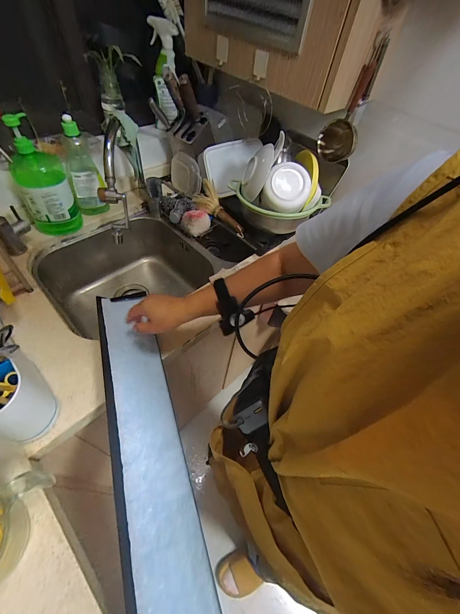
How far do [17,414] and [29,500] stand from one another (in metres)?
0.12

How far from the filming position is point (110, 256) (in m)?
0.93

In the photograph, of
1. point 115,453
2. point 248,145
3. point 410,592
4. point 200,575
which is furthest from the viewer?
point 248,145

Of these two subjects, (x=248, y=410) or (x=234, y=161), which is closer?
(x=248, y=410)

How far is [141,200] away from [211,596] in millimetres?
932

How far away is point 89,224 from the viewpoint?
2.531 feet

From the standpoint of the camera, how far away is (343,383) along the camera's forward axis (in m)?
0.22

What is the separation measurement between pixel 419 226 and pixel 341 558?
0.28 meters

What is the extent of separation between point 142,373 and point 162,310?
147 millimetres

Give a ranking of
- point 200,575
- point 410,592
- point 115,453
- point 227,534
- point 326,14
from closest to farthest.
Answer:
point 410,592 < point 200,575 < point 115,453 < point 326,14 < point 227,534

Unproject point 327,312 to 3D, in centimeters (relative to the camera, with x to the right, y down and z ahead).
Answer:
(9.4, 0.5, 25.3)

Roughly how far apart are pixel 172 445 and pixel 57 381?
244 mm

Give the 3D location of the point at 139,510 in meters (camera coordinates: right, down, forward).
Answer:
(-0.132, 0.295, 0.382)

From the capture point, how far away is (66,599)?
1.113 ft

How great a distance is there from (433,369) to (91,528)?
2.619 ft

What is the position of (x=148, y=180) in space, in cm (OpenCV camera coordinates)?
(-24.5, -37.9, 78.8)

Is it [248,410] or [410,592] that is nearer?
[410,592]

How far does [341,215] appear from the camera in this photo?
26.1cm

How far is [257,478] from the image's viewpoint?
365 mm

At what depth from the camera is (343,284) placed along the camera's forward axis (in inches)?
9.38

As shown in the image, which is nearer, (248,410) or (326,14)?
(248,410)

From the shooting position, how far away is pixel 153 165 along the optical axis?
2.937 ft

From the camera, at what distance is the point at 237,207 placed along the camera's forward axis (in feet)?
2.86
